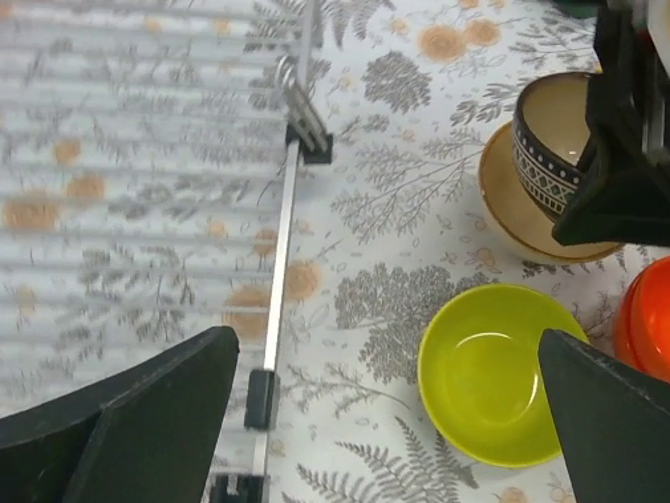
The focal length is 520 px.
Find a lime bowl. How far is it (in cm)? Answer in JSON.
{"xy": [494, 373], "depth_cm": 36.1}
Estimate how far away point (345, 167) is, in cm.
41.1
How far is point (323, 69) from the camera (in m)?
0.440
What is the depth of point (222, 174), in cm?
40.1
